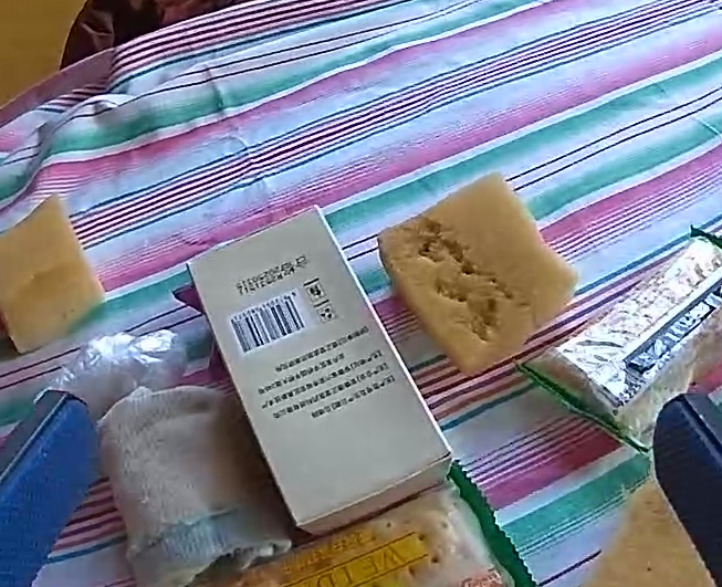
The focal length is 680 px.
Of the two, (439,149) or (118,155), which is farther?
(118,155)

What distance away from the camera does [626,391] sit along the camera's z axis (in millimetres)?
214

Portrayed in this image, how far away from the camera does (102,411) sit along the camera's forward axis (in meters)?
0.258

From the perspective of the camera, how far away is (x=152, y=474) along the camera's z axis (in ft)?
0.704

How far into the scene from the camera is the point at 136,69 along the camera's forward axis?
0.433m

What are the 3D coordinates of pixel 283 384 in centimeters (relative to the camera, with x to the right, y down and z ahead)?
(-2.3, 2.8, 20.5)

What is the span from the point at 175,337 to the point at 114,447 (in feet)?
0.212

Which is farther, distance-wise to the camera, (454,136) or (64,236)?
(454,136)

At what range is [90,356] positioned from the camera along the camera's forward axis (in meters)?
0.261

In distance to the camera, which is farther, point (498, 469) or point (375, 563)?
point (498, 469)

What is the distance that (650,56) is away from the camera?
36.8 cm

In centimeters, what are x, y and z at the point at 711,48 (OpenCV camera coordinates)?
(21.9, -14.6, 36.1)

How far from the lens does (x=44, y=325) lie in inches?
12.28

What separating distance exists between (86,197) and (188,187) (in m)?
0.068

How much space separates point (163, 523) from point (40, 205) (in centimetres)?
20.9

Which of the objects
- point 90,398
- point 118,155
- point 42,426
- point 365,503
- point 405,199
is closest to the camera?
point 42,426

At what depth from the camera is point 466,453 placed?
0.242 metres

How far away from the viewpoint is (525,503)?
223 millimetres

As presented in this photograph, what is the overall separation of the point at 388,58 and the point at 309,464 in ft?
0.987

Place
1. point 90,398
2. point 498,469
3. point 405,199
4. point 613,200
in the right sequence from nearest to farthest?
point 498,469, point 90,398, point 613,200, point 405,199

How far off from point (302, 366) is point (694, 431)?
13.0cm

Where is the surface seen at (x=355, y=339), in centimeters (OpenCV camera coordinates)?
(-0.2, 1.4, 21.0)

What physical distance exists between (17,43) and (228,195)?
0.678 m
